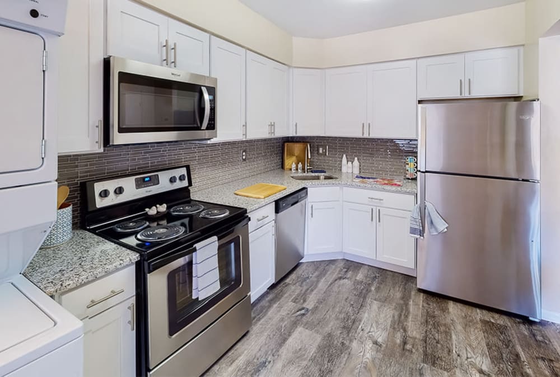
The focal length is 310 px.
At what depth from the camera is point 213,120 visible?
7.26 ft

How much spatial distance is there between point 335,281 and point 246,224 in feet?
4.32

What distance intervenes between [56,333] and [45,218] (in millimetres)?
374

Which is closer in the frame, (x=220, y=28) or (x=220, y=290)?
(x=220, y=290)

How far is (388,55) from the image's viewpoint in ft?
10.6

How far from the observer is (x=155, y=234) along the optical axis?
1.67 metres

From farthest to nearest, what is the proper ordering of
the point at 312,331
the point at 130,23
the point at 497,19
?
1. the point at 497,19
2. the point at 312,331
3. the point at 130,23

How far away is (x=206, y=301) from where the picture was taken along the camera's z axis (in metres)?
1.80

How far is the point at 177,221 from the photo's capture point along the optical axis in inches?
76.5

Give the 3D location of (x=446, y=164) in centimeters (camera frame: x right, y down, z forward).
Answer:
(133, -19, 250)

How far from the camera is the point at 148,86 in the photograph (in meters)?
1.74

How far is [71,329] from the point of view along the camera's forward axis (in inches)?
36.4

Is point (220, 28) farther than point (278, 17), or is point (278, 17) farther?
point (278, 17)

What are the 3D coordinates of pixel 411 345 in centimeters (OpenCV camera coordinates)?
(88, 105, 210)

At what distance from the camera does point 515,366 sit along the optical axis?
1.90 m

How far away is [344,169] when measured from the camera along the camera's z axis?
384 centimetres

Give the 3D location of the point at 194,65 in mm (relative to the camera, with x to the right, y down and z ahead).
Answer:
(-585, -842, 2141)

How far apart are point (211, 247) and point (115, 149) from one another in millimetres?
907

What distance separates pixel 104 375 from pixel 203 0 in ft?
7.50

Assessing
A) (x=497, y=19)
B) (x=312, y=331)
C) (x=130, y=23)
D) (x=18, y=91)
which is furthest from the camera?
(x=497, y=19)

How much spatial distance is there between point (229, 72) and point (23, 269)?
75.4 inches

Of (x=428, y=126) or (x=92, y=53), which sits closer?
(x=92, y=53)

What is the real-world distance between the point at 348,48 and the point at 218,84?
1769 mm
